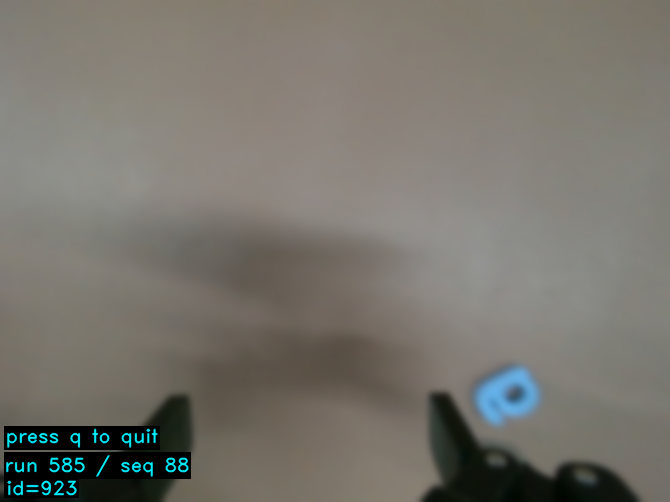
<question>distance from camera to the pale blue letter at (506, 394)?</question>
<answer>Roughly 22.6 centimeters.</answer>
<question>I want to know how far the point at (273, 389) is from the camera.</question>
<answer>Roughly 24.0 centimeters.</answer>
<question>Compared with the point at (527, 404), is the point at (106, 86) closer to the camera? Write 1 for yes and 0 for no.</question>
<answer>0</answer>
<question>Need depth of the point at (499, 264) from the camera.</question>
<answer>Roughly 23.0 centimeters.</answer>
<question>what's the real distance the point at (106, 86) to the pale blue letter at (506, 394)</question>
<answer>Roughly 30.5 centimeters.</answer>
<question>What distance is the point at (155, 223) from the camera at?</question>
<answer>Roughly 24.9 centimeters.</answer>
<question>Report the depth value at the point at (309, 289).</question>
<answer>Roughly 24.0 centimeters.</answer>
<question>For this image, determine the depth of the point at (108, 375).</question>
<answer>Roughly 24.9 centimeters.</answer>
